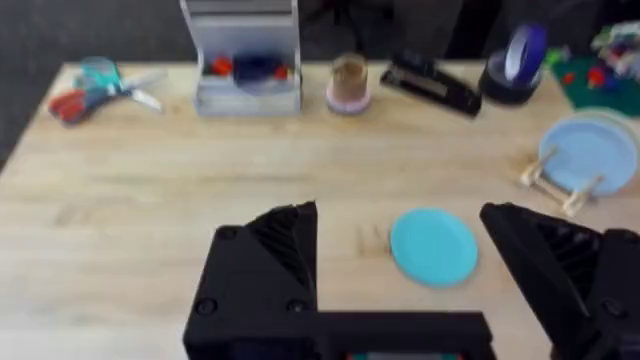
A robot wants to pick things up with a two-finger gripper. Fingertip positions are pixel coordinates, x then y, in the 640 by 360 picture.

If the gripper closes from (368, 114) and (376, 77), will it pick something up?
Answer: No

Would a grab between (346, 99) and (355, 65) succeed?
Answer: Yes

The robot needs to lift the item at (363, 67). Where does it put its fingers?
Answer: [[325, 82], [371, 85]]

